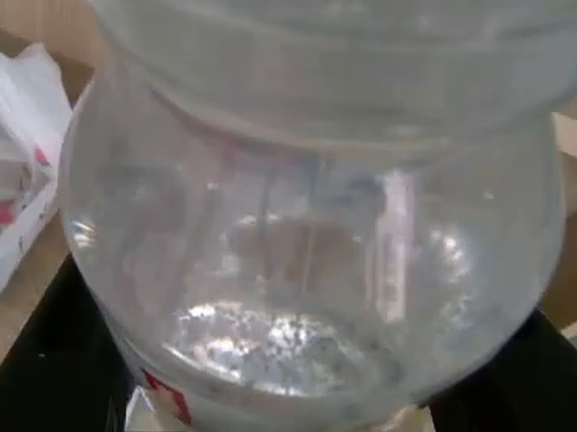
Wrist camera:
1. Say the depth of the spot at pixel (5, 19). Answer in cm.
62.3 centimetres
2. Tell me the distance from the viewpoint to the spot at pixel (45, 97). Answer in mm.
390 millimetres
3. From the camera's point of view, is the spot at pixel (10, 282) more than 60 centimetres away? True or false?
false
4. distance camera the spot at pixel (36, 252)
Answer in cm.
45.3 centimetres
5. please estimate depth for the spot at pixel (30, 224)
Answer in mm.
384 millimetres
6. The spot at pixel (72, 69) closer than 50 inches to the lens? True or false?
true
